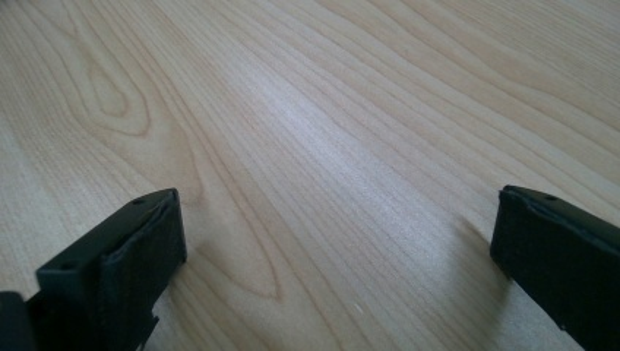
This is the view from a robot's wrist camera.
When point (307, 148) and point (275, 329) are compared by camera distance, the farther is point (307, 148).
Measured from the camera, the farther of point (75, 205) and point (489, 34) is point (489, 34).
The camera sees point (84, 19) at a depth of 144 millimeters.
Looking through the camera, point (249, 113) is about 121 millimeters away.
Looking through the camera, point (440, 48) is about 138 millimeters away.
